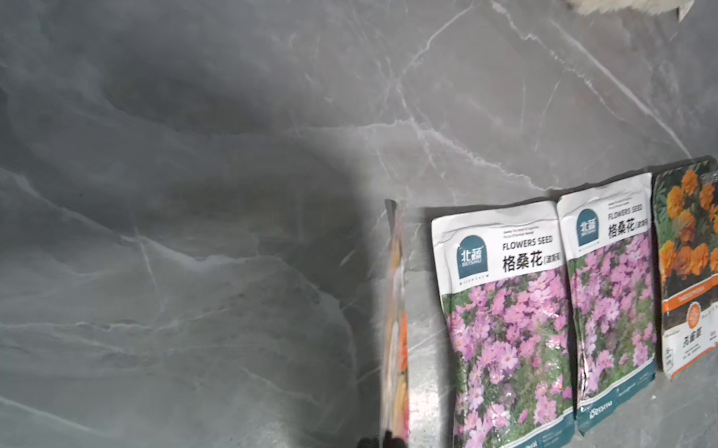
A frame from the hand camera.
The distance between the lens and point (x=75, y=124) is 155 millimeters.
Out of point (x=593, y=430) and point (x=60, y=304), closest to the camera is point (x=60, y=304).
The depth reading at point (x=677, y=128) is 296 millimeters.
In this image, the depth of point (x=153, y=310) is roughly 161 millimeters.
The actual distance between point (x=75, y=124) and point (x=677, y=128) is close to 423 millimeters.
